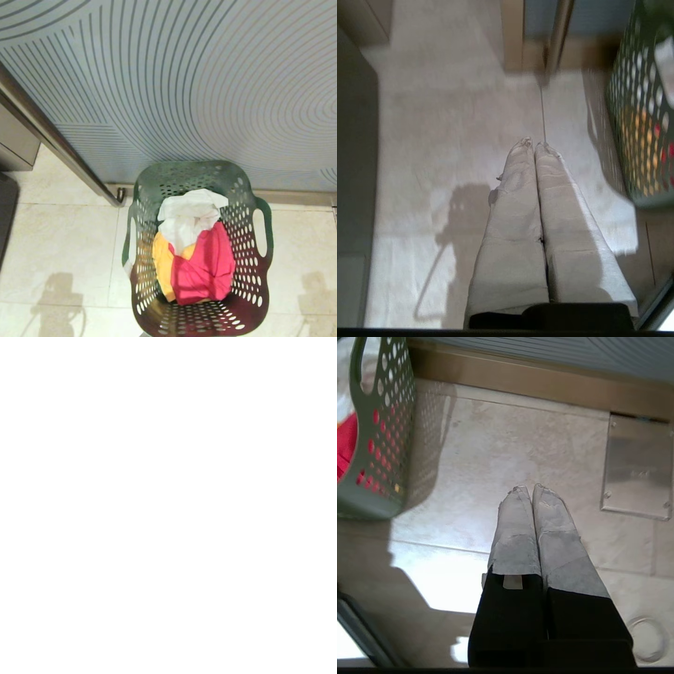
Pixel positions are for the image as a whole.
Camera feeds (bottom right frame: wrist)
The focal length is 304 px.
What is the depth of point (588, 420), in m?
0.735
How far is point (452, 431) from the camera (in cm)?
70.8
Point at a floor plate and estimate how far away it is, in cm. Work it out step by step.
Pixel: (638, 468)
Edges: (634, 515), (646, 419)
Span in the image = √((646 − 634)² + (515 − 419)²) = 97 px
Real span ≈ 23.1 cm
Depth = focal length × real span ÷ span in the image = 304 × 23.1 ÷ 97 = 72.4 cm
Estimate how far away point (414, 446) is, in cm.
69.3
